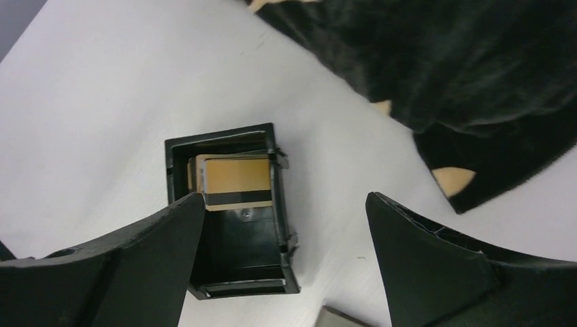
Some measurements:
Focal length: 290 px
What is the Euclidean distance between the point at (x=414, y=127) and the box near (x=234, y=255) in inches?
9.9 in
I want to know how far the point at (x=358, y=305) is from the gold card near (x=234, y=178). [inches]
7.9 in
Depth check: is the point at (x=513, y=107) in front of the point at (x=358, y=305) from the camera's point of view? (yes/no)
Yes
